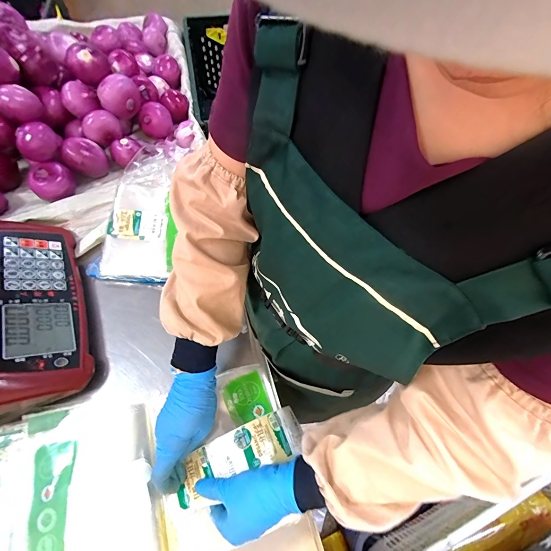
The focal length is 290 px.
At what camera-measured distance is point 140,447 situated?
41.3cm

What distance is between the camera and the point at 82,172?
609 millimetres

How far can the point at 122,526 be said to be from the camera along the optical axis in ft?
1.21

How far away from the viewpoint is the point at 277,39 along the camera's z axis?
0.19 metres

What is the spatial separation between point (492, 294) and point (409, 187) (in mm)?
87

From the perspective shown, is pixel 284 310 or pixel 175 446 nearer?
pixel 284 310

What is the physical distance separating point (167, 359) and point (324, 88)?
1.528 ft

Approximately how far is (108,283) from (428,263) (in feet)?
1.82

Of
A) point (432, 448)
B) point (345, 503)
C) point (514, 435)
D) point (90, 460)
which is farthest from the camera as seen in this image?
point (90, 460)

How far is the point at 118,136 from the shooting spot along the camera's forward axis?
0.66 m

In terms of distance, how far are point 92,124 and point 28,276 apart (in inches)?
13.96

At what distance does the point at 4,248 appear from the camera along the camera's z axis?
0.47m

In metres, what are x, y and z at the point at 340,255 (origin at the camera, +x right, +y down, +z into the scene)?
(0.052, -0.016, 0.230)

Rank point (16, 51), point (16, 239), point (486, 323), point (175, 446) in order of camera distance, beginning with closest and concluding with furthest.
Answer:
1. point (486, 323)
2. point (175, 446)
3. point (16, 239)
4. point (16, 51)

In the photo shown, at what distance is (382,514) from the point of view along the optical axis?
302mm

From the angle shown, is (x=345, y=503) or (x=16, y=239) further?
(x=16, y=239)

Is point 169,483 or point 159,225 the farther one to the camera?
point 159,225

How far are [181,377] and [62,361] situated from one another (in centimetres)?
20.4

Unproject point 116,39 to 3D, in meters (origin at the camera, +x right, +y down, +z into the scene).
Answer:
(-0.421, -0.625, 0.767)

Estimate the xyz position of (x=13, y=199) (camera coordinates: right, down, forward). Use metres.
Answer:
(-0.552, -0.160, 0.608)

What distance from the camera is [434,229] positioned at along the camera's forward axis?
7.56 inches

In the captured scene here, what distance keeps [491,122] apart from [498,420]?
0.755ft

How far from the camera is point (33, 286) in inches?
18.32
